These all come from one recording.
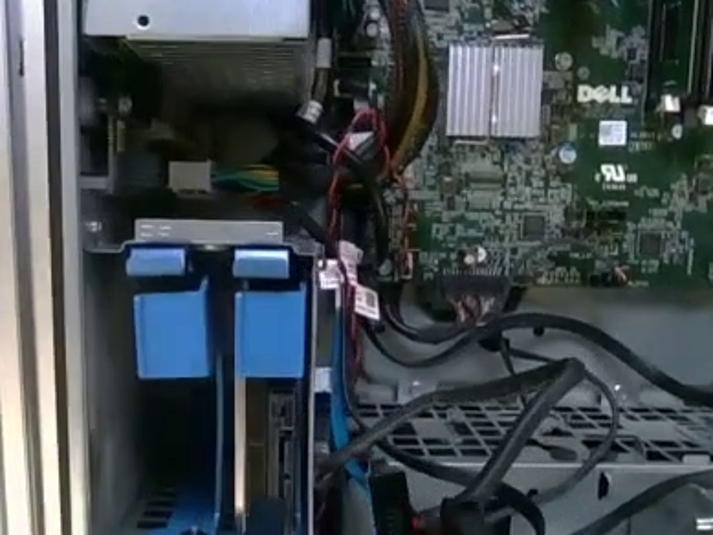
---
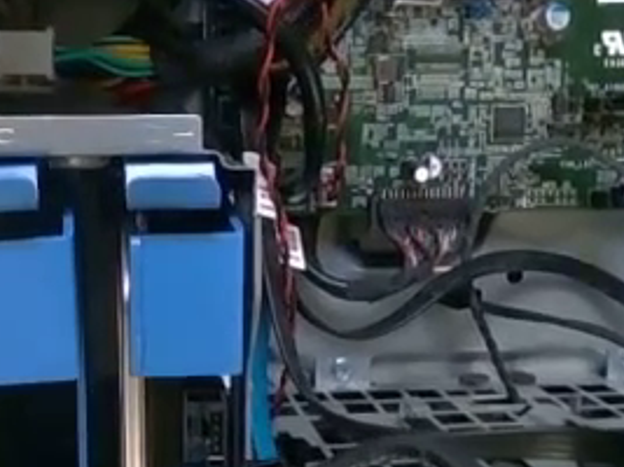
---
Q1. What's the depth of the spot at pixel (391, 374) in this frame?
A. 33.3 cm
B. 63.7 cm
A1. A

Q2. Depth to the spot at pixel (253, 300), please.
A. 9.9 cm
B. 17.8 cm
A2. B

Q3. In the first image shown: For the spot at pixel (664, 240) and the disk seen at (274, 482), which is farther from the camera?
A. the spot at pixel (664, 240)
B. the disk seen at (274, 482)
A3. A

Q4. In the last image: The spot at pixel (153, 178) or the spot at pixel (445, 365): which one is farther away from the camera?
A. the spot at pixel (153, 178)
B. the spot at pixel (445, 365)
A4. B

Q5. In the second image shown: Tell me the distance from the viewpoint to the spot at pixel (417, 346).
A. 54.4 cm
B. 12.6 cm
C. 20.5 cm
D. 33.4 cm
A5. D

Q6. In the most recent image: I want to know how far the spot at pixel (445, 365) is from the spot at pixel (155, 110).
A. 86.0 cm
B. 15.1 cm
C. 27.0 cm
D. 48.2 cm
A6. B

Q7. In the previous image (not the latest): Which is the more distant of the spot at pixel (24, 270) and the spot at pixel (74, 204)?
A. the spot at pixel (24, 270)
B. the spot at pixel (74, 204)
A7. A

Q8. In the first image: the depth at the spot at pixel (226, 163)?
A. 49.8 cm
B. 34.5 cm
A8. B

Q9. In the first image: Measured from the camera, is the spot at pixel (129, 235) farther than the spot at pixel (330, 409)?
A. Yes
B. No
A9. B

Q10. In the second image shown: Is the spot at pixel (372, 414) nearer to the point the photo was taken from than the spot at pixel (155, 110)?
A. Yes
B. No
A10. B

